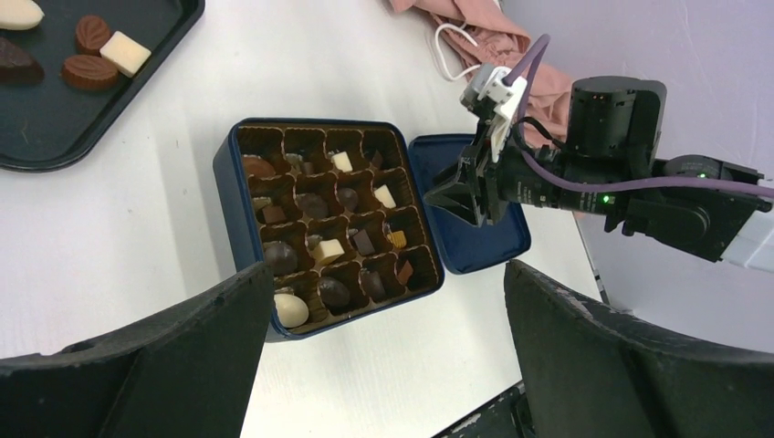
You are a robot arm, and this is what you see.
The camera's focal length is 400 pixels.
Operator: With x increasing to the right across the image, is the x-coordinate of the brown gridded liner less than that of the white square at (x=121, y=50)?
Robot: no
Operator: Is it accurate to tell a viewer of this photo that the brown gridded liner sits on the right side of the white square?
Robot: yes
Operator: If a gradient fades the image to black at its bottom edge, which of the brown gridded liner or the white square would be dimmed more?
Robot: the brown gridded liner
